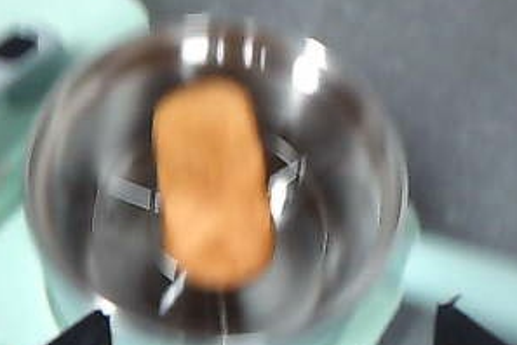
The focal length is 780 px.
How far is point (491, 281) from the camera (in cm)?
33.1
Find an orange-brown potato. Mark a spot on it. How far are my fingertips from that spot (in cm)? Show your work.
Where the fingertips would meet: at (277, 333), depth ≈ 12.3 cm
Orange-brown potato: at (209, 152), depth ≈ 32.7 cm
Ahead = object depth − fingertip depth = 32.7 − 12.3 = 20.4 cm
Right of the fingertips ≈ -2.7 cm
Down from the fingertips ≈ -2.7 cm
Total distance = √(ahead² + right² + down²) = √(20.4² + (-2.7)² + (-2.7)²) = 20.8 cm
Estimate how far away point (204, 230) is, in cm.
31.5
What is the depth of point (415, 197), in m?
0.490
